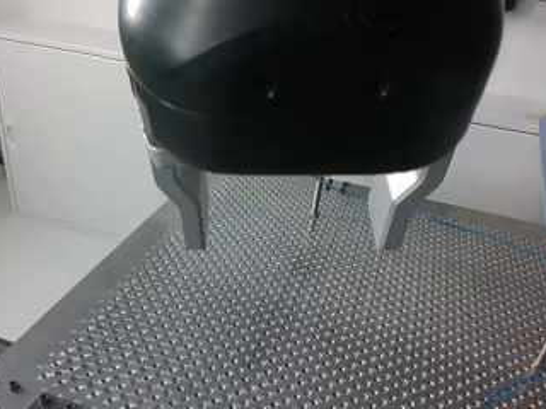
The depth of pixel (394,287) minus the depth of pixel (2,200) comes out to -1365mm.
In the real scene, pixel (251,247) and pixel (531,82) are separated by 1076mm, point to point.
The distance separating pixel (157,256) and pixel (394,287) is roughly 350mm.
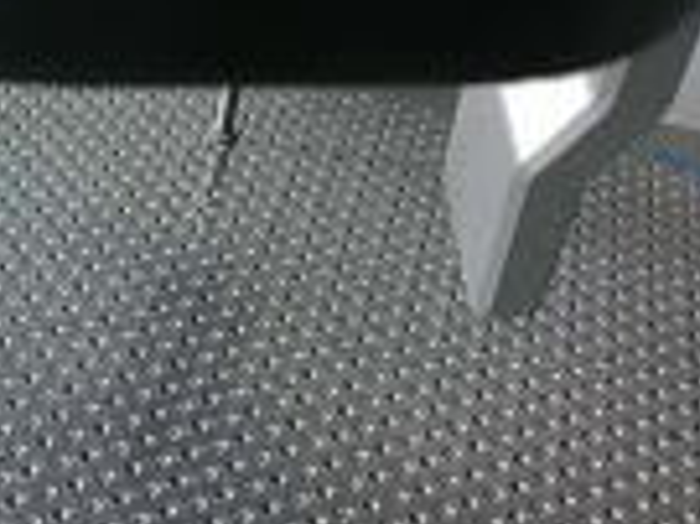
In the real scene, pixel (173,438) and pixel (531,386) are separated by 186mm, point to point.
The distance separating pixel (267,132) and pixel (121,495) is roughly 343mm.
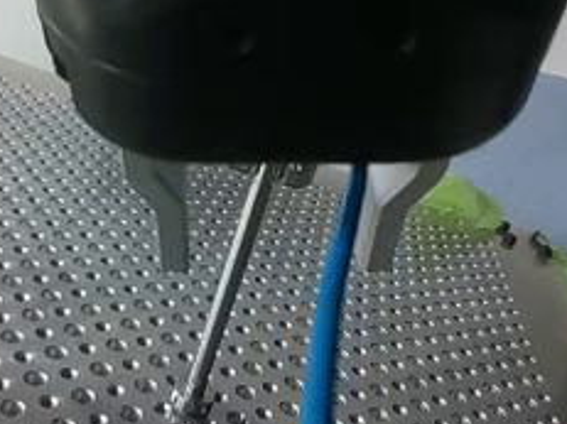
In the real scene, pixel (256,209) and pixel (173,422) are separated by 92mm, point to point.
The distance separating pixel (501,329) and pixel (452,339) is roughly 48mm.
